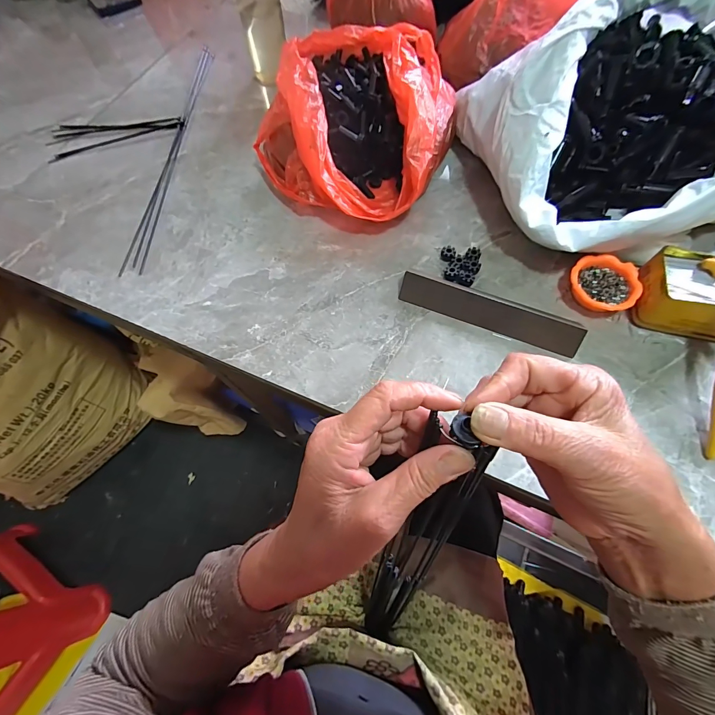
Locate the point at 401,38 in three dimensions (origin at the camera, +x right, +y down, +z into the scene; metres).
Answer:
(0.064, -0.457, 0.513)

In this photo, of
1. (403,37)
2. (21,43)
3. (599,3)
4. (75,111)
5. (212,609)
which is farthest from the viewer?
(21,43)

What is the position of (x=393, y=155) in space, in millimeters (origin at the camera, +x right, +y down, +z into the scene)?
(53, -299, 530)

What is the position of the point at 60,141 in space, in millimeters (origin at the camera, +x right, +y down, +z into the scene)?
(-513, -374, 620)

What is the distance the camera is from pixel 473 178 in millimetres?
549

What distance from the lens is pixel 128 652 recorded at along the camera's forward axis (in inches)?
10.15

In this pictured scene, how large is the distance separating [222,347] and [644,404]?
48.8cm

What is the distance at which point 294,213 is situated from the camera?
1.728 ft

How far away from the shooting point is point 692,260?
1.376 feet

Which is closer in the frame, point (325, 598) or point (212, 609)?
point (212, 609)

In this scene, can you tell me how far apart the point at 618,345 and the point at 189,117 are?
758mm

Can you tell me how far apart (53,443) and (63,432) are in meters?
0.035

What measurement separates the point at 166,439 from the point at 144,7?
3.663 feet

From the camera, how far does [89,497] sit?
1145 millimetres

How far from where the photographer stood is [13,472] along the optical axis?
37.26 inches

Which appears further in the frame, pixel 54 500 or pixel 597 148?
pixel 54 500

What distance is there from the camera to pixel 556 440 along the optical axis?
0.585 ft

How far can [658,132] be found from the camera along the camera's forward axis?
16.90 inches

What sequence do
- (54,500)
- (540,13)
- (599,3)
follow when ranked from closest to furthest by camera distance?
(599,3)
(540,13)
(54,500)

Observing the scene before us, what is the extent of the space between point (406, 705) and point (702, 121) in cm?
71.9

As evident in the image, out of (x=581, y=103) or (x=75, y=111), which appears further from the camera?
(x=75, y=111)

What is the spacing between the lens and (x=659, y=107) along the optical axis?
0.436 metres

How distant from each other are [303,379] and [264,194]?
1.020ft
